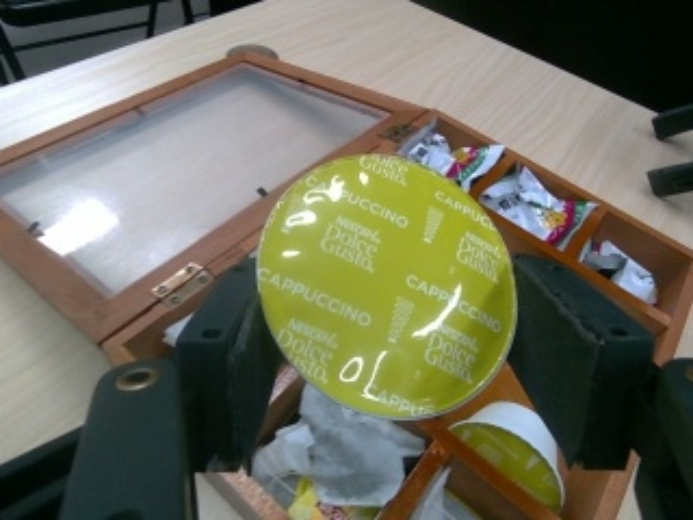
The camera sees point (395, 373) at a depth of 8.5 centimeters.
Point (40, 438) is at a depth of 21.0 centimeters.
Point (87, 48) sits 137.9 centimeters from the camera.
The photo places point (27, 55) at a depth of 130.8 centimeters.
Of point (299, 165) and point (380, 29), the more distant from the viewpoint is point (380, 29).
Point (215, 250) has a depth from the camera of 23.0 centimeters.
From point (87, 48) to point (215, 250) it is 148.4 centimeters.
The distance from point (299, 165) to point (27, 55) is 141.7 centimeters.
